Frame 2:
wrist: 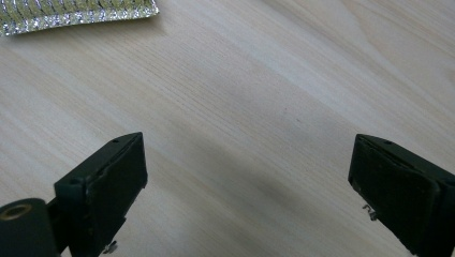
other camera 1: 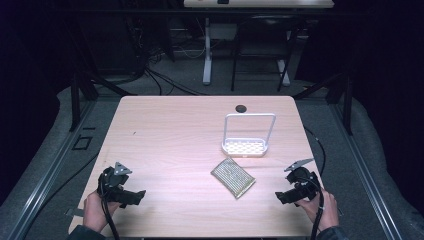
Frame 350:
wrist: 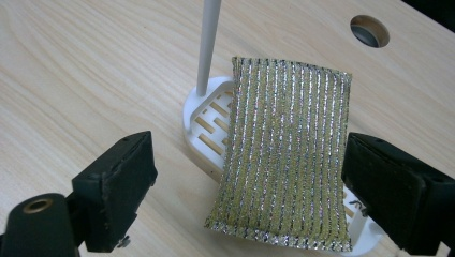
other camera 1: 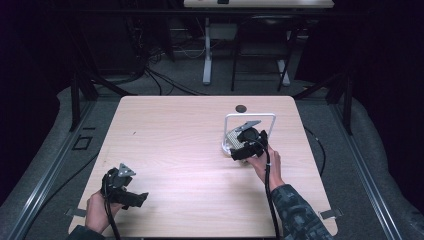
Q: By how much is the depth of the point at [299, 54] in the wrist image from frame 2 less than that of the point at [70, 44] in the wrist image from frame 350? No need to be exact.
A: 57mm
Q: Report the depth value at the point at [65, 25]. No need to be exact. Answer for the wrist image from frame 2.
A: 146mm
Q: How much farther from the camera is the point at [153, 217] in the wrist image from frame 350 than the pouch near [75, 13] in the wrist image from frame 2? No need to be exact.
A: 25mm
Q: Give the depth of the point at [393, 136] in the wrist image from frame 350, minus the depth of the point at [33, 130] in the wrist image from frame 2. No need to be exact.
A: 85mm
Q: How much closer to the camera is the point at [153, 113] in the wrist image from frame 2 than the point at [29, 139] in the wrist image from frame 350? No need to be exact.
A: 31mm
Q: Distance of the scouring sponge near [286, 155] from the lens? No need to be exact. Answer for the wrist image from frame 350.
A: 157mm
